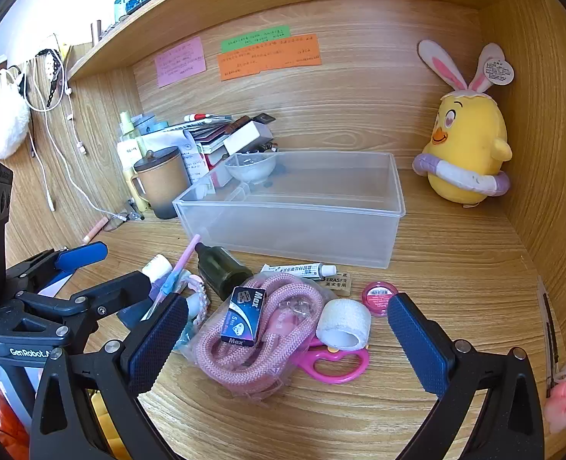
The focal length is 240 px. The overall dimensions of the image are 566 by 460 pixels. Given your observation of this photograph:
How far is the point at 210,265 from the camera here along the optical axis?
22.6cm

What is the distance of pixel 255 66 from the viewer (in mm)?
377

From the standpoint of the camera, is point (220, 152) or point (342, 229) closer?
point (342, 229)

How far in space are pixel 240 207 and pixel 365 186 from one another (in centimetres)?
20.0

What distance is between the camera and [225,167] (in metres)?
0.36

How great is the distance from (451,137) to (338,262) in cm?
23.0

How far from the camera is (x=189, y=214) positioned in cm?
27.2

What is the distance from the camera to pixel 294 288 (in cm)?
19.9

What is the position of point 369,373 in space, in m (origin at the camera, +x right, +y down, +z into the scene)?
(0.065, 0.109, 0.148)

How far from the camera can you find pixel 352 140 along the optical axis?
41.5cm

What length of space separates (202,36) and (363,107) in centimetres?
36.5

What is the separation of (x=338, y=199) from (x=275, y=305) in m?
0.22

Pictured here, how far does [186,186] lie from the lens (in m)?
0.40

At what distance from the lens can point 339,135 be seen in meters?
0.42

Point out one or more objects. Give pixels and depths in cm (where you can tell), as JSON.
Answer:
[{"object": "clutter", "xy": [253, 320], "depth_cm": 16.8}, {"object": "clear box", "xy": [291, 212]}]

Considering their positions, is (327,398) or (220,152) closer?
(327,398)

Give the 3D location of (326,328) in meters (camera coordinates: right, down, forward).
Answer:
(0.029, 0.065, 0.146)

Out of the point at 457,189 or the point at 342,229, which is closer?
the point at 342,229
